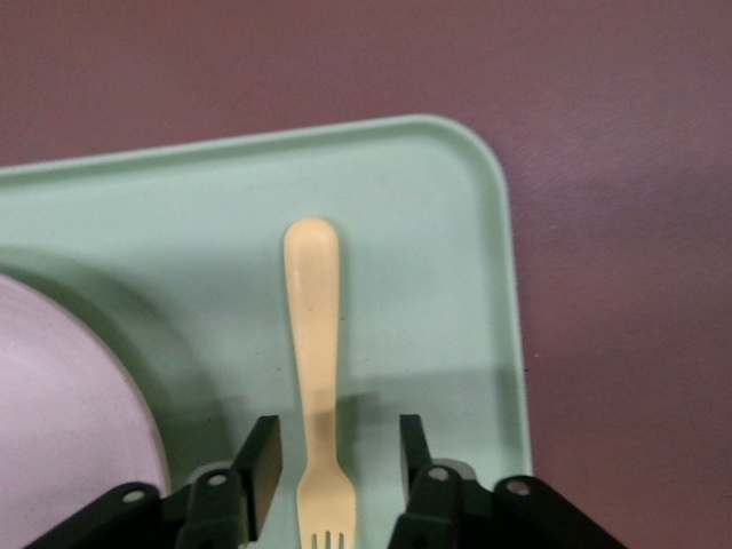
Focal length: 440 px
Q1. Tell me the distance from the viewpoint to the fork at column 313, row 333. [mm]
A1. Approximately 174 millimeters.

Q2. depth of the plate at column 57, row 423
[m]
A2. I'd say 0.184 meters.

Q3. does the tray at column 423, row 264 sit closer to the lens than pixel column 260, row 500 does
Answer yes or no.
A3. No.

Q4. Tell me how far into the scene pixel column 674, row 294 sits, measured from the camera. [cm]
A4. 18.3 centimeters.

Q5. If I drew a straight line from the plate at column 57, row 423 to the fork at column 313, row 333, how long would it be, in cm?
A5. Roughly 11.6 centimeters.

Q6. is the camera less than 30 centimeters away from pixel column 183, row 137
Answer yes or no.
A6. Yes.

